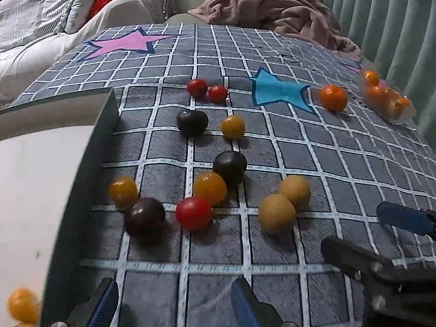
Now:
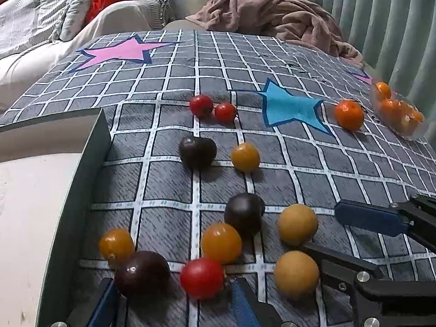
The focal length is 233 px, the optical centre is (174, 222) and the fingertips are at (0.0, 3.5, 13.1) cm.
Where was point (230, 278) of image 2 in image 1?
[217, 218]
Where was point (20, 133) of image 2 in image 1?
[37, 110]
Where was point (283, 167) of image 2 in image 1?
[267, 137]
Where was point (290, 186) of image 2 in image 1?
[272, 152]
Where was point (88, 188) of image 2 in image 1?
[99, 151]
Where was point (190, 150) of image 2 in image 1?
[186, 120]
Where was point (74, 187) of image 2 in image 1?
[89, 149]
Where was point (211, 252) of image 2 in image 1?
[201, 193]
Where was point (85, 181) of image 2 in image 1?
[97, 146]
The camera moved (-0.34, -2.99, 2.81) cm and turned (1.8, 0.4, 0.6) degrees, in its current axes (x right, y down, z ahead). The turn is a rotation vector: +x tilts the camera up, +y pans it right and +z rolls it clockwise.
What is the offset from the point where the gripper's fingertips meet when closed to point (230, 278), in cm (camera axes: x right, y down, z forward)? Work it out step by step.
Match in image 1: (217, 218)
Lens distortion: small
Corrected for the turn = (217, 218) rotated by (-1.8, -0.4, -0.6) degrees = (215, 225)
Parallax in y = 225 - 278 = -53 px
Pixels from centre = 225 - 222 = 3 px
Depth = (focal length × move down - pixels from centre × move ahead) / parallax = (233 × (-2.99) - 3 × 2.81) / (-53) = (-696.67 - 8.43) / (-53) = -705.1 / (-53) = 13.3 cm
Right of the camera = (x - centre x) × depth / focal length = (230 - 174) × 13.3 / 233 = 3.2 cm
Down from the camera = (y - centre y) × depth / focal length = (278 - 222) × 13.3 / 233 = 3.2 cm
Offset = (right, down, depth) - fingertips = (3.2, 3.2, 13.3) - (0.0, 3.5, 13.1) = (3.2, -0.3, 0.2) cm
Is that point where the fingertips would close? maybe
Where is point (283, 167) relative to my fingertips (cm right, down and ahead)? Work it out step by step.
Match in image 1: (267, 137)
Lens distortion: too large to triangulate
Estimated depth ≈ 16.8 cm
Right of the camera ≈ 8.7 cm
Down from the camera ≈ -4.4 cm
Offset = (right, down, depth) - fingertips = (8.7, -4.4, 16.8) - (0.0, 3.5, 13.1) = (8.7, -7.9, 3.7) cm
Is that point where the fingertips would close? no
